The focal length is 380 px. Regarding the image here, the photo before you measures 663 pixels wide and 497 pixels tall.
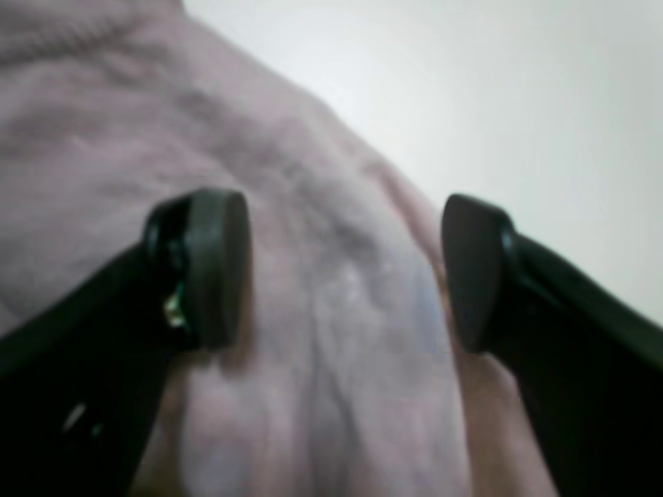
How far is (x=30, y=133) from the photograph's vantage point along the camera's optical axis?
4.27 inches

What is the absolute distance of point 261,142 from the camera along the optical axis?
0.110m

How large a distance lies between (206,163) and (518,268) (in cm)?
8.8

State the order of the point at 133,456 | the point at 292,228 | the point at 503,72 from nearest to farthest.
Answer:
the point at 133,456 < the point at 292,228 < the point at 503,72

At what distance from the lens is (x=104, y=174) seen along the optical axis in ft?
0.358

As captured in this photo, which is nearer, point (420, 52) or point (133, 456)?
point (133, 456)

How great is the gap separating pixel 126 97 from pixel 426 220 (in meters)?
0.096

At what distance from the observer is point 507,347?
0.078m

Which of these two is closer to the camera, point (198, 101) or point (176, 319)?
point (176, 319)

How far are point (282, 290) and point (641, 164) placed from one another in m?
0.151

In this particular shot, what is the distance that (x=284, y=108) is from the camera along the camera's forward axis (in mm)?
112

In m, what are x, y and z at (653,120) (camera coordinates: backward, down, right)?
(-0.149, -0.052, 0.132)

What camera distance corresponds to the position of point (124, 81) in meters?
0.114

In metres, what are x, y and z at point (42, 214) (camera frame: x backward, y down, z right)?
(-0.105, -0.009, -0.078)

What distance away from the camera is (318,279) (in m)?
0.105

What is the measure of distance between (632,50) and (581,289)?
14.9 cm

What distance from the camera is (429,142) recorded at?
141mm

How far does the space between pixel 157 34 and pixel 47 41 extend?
3.0 cm

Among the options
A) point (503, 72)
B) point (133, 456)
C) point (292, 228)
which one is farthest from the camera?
point (503, 72)

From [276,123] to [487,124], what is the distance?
8.4 centimetres

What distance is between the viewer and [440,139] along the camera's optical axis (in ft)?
0.464

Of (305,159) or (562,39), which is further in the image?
(562,39)

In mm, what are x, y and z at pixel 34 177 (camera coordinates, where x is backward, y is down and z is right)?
(-107, -19, -82)
